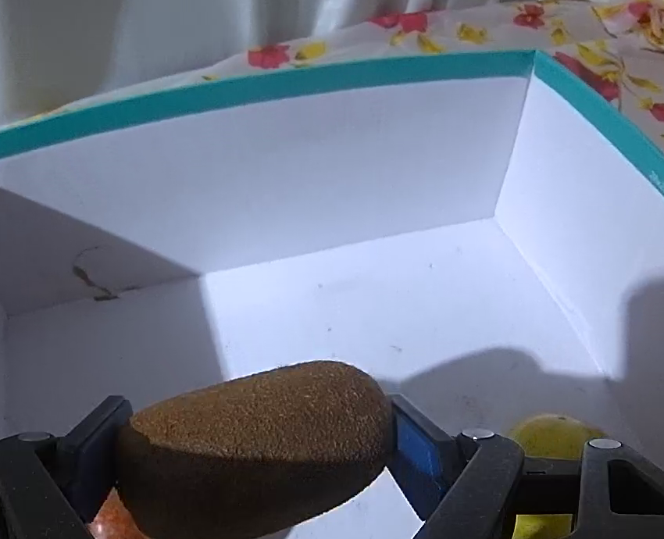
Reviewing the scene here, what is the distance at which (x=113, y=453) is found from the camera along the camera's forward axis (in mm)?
111

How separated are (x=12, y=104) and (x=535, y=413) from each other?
0.395 m

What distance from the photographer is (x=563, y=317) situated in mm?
291

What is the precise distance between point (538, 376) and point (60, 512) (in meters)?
0.241

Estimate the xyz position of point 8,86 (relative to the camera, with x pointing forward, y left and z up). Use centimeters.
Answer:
(35.8, 22.9, 13.3)

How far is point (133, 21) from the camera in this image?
1.290ft

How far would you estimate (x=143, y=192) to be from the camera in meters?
0.251

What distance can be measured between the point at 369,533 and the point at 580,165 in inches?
7.38

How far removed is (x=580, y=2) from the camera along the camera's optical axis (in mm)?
566

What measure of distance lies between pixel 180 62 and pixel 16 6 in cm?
14.7

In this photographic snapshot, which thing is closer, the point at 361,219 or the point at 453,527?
the point at 453,527

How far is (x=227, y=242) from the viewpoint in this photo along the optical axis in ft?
0.946

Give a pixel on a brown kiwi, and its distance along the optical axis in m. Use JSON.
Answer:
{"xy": [251, 465], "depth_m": 0.112}

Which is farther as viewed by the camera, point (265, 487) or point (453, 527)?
point (265, 487)

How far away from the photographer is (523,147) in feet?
0.968

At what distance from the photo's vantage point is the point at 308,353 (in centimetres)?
27.0

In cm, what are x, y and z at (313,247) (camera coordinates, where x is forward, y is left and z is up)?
(31.0, 1.0, 1.2)

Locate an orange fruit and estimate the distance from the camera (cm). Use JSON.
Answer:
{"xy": [119, 536], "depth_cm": 14.7}

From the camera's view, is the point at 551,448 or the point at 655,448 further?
the point at 655,448

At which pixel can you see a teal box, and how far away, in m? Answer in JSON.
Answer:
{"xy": [236, 83], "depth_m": 0.230}

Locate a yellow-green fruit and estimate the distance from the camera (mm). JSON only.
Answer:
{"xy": [548, 438], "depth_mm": 187}
